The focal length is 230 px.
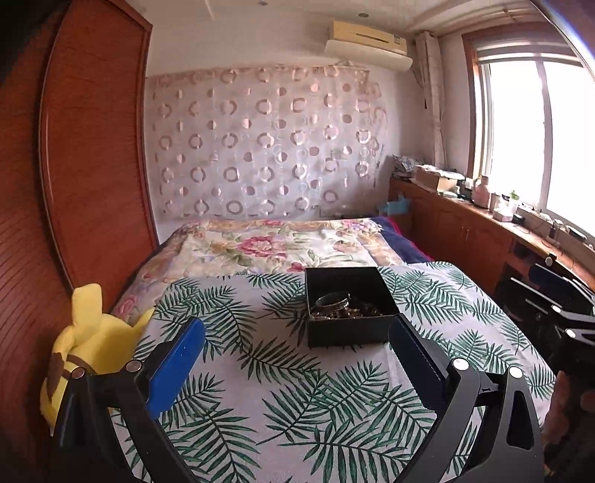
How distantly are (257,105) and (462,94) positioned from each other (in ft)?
6.216

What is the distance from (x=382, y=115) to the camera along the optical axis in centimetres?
185.5

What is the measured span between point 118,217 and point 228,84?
1561 millimetres

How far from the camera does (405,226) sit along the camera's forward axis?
188.0 cm

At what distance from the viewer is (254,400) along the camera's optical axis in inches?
8.86

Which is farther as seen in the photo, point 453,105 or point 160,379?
point 453,105

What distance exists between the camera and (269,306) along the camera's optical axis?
15.00 inches

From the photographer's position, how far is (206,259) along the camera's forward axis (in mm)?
1046

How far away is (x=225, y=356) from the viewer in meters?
0.283

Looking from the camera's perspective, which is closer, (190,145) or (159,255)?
(159,255)

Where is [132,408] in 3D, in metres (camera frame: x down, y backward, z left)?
(0.047, -0.043, 0.050)

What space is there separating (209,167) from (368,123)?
1.562 meters

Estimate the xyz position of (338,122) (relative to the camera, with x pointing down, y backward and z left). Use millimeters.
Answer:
(-1215, -1859, -386)

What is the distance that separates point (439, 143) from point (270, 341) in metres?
2.294

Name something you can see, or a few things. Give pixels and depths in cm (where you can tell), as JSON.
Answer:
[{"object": "open black box", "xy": [348, 334], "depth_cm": 29.0}, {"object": "floral bedspread", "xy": [275, 245], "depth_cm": 123.6}, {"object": "yellow plush toy", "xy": [86, 353]}, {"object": "dark bangle", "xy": [331, 299]}, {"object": "wooden counter", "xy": [483, 223], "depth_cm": 108.4}, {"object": "wooden wardrobe", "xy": [93, 167]}]

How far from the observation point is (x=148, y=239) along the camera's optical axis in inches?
44.06

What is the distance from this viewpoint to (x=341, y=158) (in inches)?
79.55

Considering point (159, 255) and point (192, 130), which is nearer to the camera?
point (159, 255)
